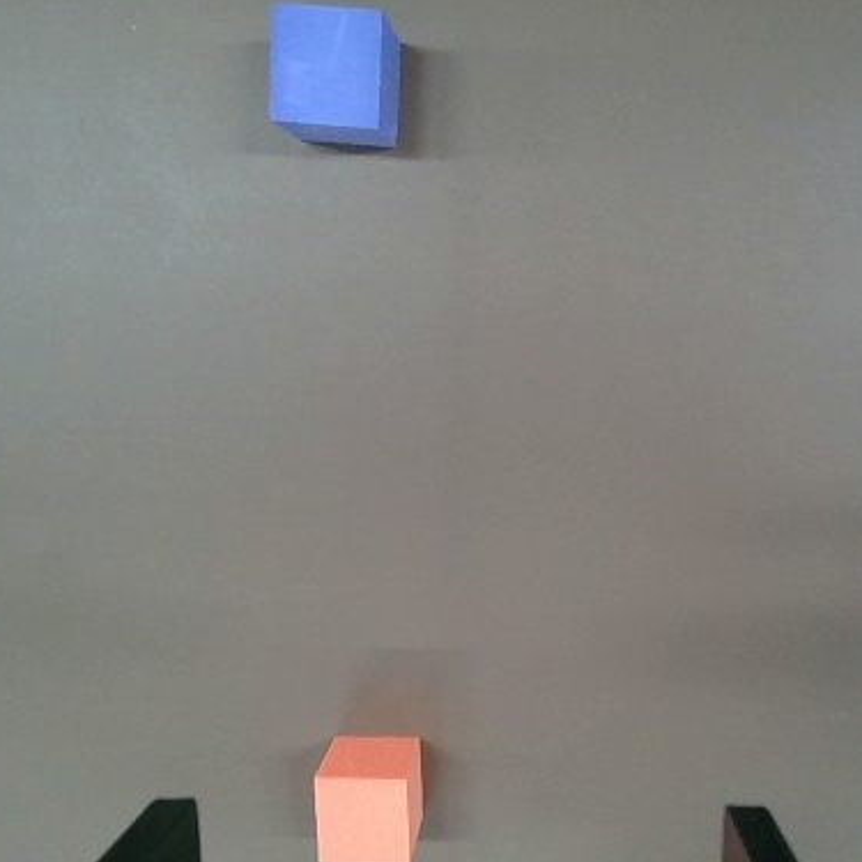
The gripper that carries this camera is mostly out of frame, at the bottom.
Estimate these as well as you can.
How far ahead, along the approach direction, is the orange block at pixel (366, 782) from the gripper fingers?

39.3 cm.

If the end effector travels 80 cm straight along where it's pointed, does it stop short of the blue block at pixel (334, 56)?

No.

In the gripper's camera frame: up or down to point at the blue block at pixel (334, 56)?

Up.

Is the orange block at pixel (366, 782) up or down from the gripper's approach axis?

Down.

